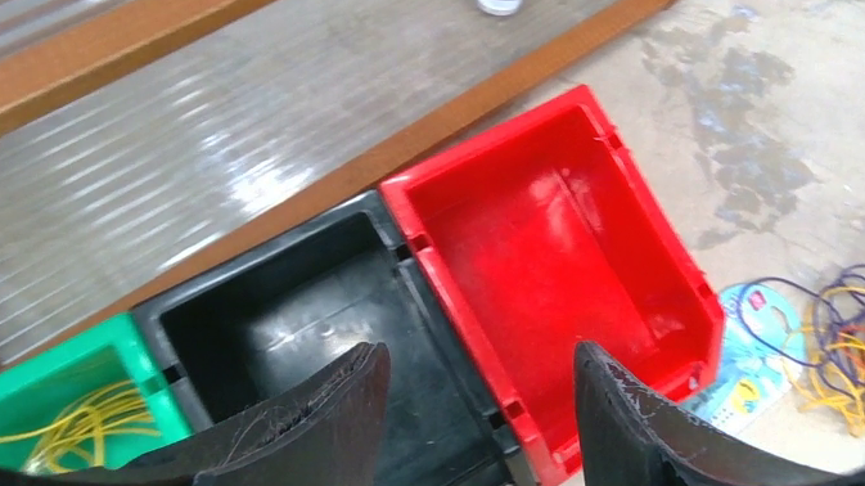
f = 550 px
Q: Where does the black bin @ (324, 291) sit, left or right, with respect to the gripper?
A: Left.
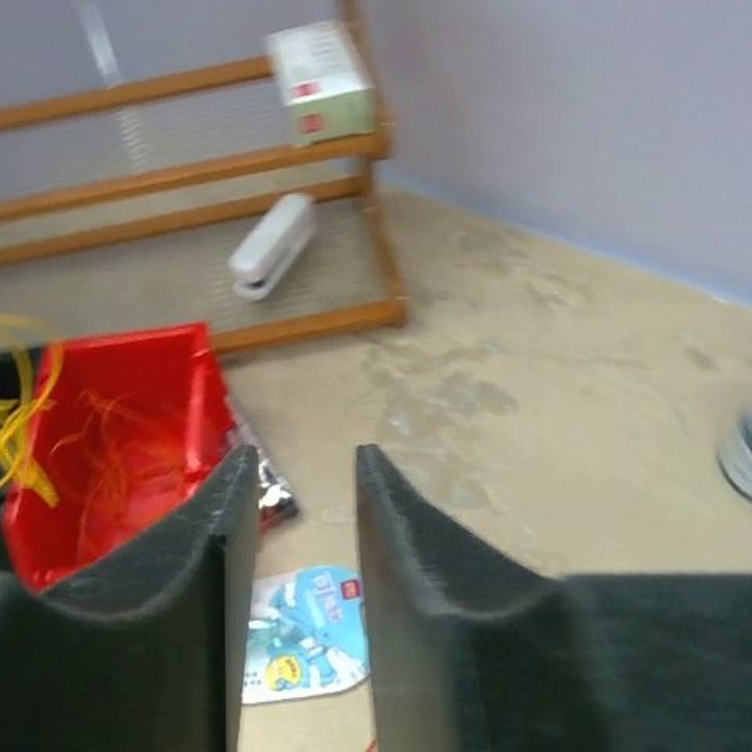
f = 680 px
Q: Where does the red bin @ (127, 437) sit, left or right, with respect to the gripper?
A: Left.
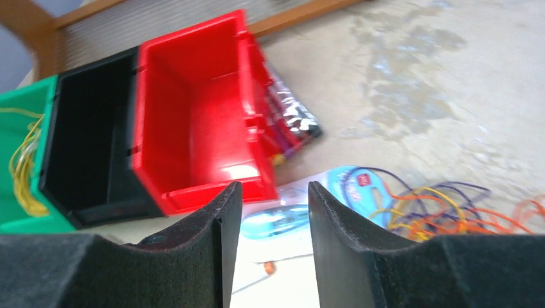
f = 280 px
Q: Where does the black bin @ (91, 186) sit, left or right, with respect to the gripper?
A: Left.
